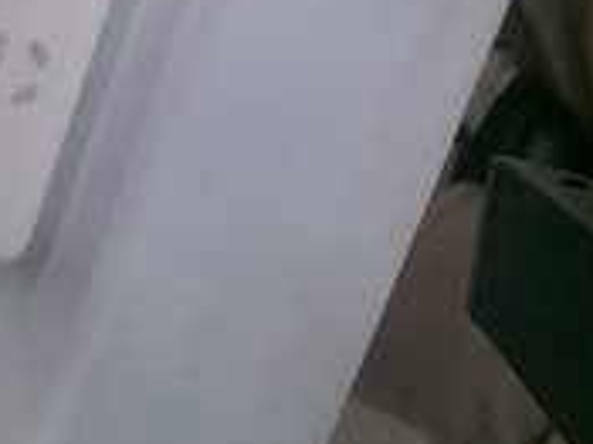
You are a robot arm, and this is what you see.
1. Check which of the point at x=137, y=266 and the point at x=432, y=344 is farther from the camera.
The point at x=432, y=344
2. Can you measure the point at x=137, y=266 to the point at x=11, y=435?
0.080 m
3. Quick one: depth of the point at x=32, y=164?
0.218 m
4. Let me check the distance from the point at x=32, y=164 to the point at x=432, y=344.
0.278 m
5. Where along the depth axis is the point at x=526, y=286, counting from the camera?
0.109 m
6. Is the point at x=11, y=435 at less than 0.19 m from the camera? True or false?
False
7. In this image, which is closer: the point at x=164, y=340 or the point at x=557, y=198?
The point at x=557, y=198
